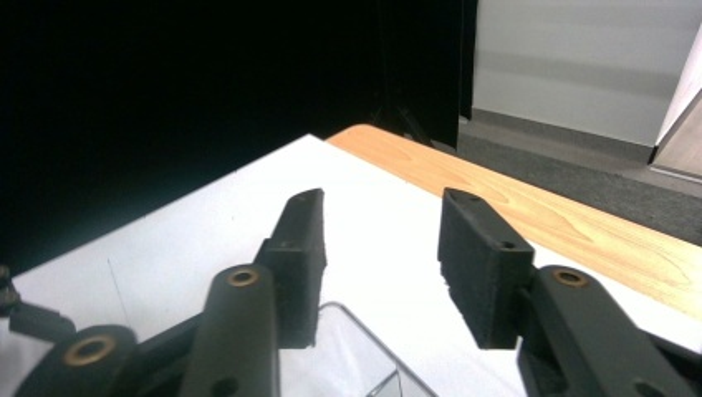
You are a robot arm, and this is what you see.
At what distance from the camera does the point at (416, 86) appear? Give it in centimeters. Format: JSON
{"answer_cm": 127.2}

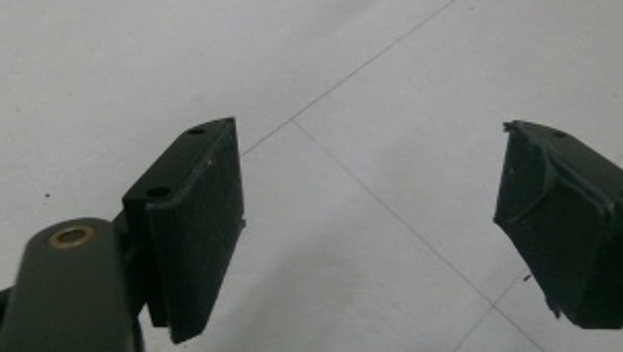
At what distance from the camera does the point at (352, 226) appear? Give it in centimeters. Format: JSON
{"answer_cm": 14.6}

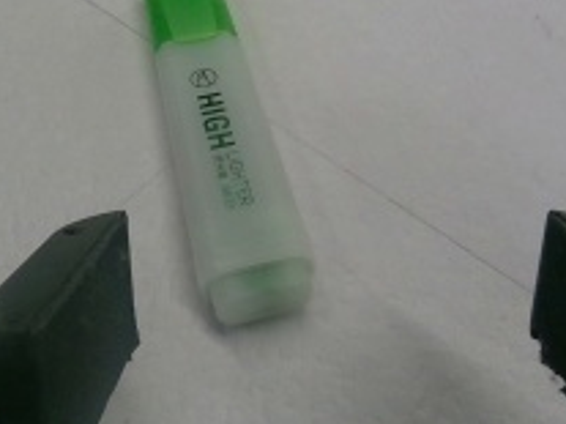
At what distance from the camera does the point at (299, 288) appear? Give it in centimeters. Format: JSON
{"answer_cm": 12.8}

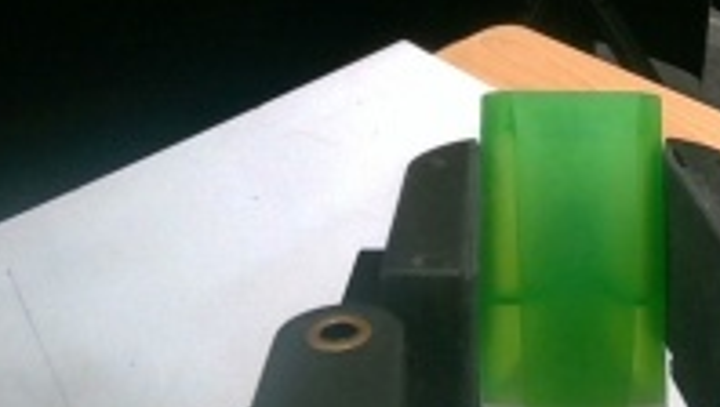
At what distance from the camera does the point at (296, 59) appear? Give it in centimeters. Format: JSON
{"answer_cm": 105.9}

